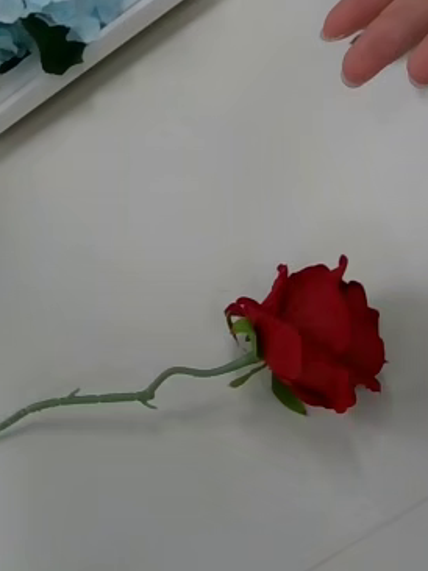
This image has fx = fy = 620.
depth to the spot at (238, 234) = 18 in
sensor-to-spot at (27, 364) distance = 19 in
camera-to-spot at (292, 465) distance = 14 in
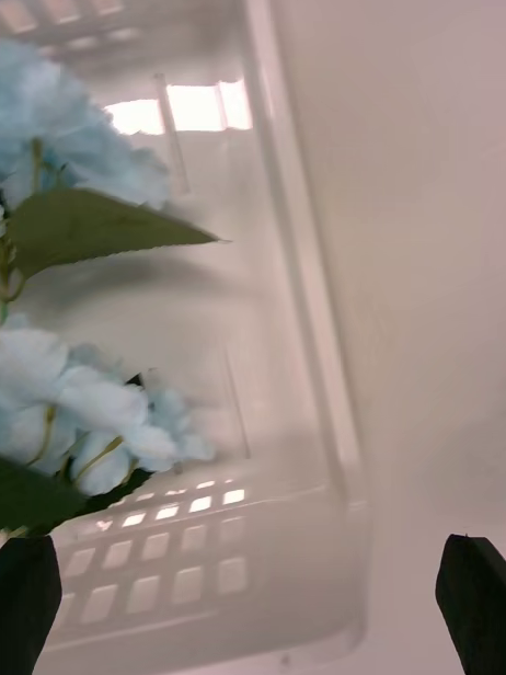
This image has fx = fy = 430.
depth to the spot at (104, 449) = 8 in
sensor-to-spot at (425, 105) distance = 11 in
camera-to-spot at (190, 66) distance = 10 in
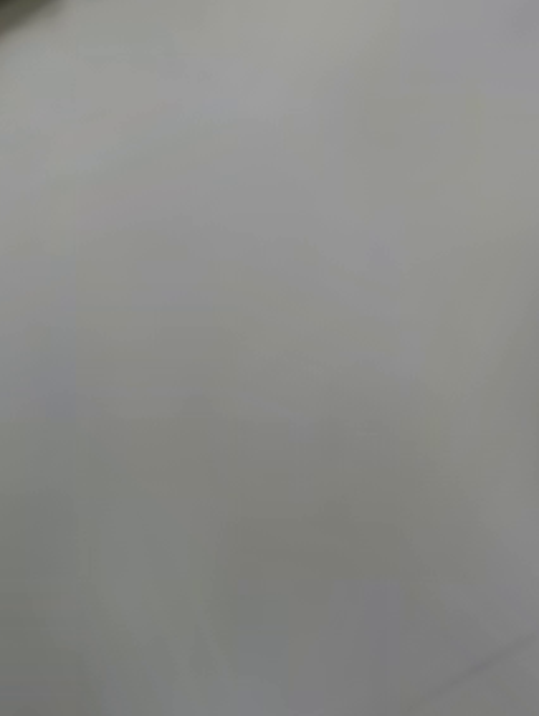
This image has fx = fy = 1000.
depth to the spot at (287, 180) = 18 in
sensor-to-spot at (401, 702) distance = 14 in
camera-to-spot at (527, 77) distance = 17 in
